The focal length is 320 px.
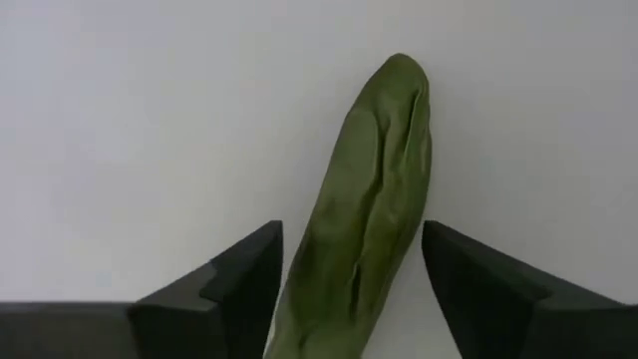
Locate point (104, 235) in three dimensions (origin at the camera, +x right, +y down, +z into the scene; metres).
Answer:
(-0.102, 0.025, 0.150)

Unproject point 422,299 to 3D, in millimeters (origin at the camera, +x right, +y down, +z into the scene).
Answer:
(39, 46, 125)

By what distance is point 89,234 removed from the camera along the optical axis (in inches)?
5.95

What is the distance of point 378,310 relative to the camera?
11.1 centimetres

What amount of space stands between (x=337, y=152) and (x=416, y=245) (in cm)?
5.0

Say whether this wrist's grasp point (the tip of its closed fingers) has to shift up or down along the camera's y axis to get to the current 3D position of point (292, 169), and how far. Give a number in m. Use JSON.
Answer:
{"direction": "up", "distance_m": 0.025}

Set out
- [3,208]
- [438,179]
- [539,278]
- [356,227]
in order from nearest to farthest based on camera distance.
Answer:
1. [539,278]
2. [356,227]
3. [438,179]
4. [3,208]

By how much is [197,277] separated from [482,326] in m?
0.064

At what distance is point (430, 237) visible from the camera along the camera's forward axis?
3.91 inches

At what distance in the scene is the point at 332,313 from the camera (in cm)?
10.7

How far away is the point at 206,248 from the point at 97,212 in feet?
0.192

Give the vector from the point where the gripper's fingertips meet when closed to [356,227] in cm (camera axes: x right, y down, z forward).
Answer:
(0.1, -0.5, -0.6)

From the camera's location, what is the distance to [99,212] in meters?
0.151

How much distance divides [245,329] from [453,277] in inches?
2.11

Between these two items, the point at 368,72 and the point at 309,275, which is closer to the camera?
the point at 309,275

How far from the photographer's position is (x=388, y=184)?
0.104m

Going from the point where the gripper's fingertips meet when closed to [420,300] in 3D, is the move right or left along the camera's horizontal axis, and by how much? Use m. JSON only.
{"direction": "right", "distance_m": 0.028}

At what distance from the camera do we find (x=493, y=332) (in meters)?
0.068

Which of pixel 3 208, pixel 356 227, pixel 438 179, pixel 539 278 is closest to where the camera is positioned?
pixel 539 278

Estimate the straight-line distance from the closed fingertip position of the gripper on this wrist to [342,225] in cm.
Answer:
0.8

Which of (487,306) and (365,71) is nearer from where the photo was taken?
(487,306)

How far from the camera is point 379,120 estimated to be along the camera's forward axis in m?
0.108

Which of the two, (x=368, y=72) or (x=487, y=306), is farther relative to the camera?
(x=368, y=72)

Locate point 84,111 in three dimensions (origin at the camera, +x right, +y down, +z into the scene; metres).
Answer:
(-0.115, -0.035, 0.155)

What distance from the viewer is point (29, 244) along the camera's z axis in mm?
156

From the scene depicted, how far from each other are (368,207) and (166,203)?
9.4 centimetres

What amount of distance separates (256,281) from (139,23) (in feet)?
0.469
